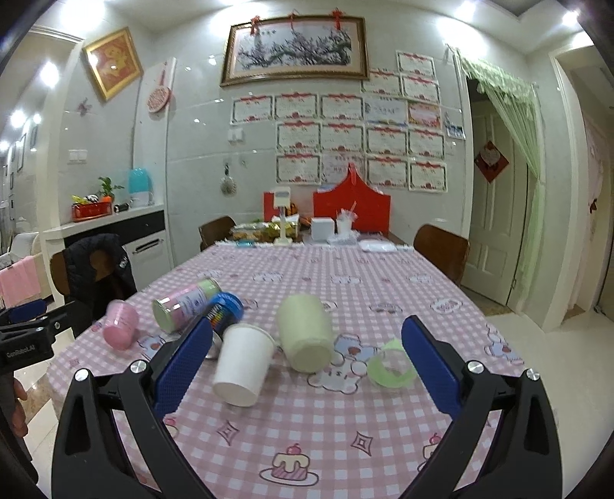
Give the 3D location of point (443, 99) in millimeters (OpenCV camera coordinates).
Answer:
(916, -1001, 1137)

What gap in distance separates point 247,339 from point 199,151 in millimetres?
1489

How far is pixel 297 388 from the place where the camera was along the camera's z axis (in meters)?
0.27

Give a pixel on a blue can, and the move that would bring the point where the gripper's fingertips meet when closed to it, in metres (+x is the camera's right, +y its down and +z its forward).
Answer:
(224, 309), offset (-0.127, 0.055, 0.218)

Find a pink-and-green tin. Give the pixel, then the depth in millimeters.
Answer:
(184, 305), 366 millimeters

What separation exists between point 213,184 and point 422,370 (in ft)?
5.16

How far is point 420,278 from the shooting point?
2.000 feet

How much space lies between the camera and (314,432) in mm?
201

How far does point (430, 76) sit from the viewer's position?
1098 mm

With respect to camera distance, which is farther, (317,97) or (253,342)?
(317,97)

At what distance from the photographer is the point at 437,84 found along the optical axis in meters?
1.11

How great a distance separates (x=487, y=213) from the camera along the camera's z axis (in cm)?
180.3

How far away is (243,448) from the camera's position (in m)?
0.17

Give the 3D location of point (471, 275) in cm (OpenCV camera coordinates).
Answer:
(173.0, 25.4, 202.5)

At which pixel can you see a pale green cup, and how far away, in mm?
(305, 332), 286 mm

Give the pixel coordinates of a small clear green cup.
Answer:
[391,364]

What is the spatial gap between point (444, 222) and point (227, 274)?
53.97 inches

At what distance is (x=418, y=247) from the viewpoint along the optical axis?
1.06 metres

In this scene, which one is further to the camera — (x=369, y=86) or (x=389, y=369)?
(x=369, y=86)

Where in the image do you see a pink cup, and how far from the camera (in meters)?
(119, 324), 0.283 meters

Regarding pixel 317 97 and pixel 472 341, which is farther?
pixel 317 97

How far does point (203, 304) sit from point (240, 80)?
1475 millimetres

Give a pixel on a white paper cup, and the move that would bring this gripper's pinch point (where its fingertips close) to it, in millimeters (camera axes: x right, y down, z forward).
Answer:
(243,362), offset (-72, 92, 115)
